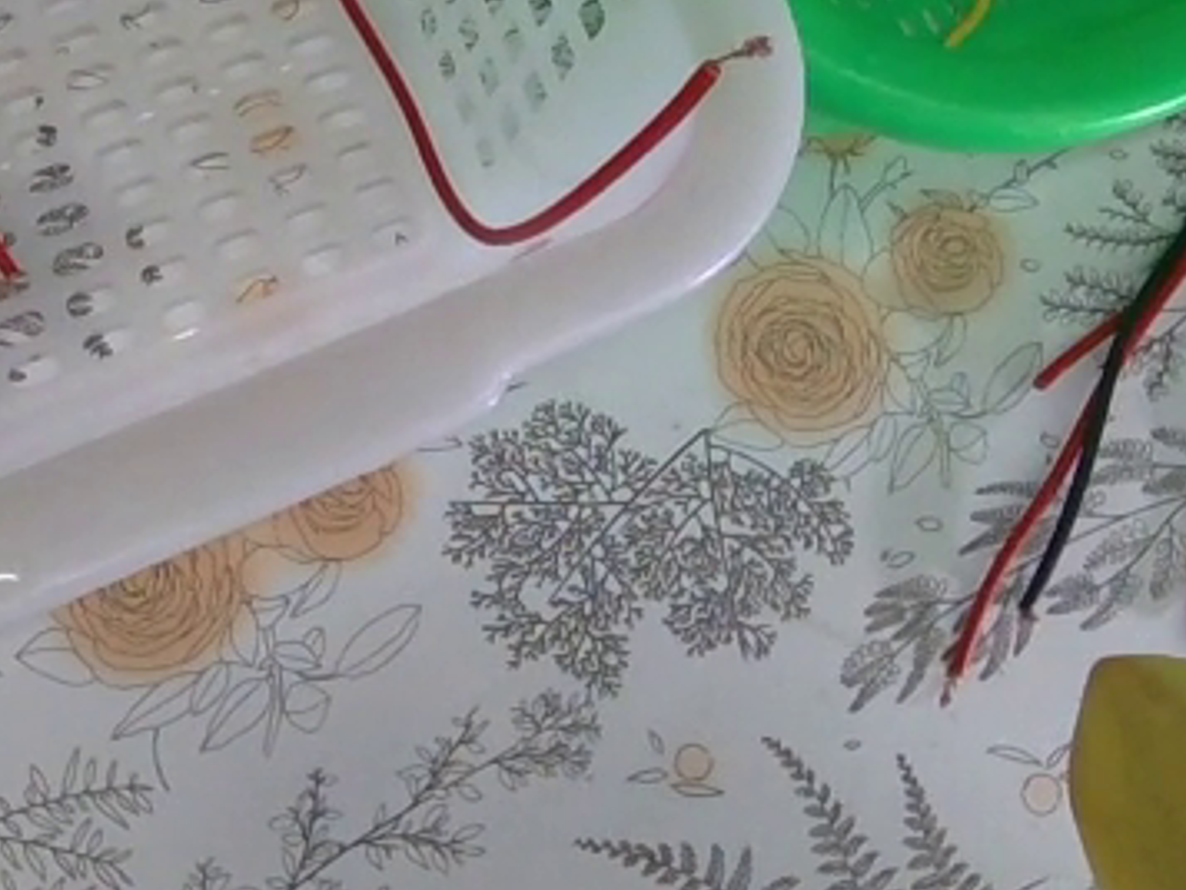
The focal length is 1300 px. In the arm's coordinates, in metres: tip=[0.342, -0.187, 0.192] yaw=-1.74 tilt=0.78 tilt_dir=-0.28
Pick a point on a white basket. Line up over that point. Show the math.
White basket: pixel (406, 366)
Where the gripper would land: (411, 706)
Error right in the image ≈ -0.005 m
Error up in the image ≈ 0.044 m
Image right, in the arm's axes = (cos(yaw), sin(yaw)) = (cos(-1.74), sin(-1.74)) = (-0.168, -0.986)
Image up, in the arm's axes = (-sin(yaw), cos(yaw)) = (0.986, -0.168)
Move = error right · image right + error up · image up = -0.005 · (-0.168, -0.986) + 0.044 · (0.986, -0.168) = (0.044, -0.002) m
Target = tip + move = (0.342, -0.187) + (0.044, -0.002) = (0.386, -0.189) m
Length of the move = √(0.044² + (-0.002)²) = 0.044 m
Lined up before moving (within 0.02 m)? 0.044 ≥ 0.02, so no
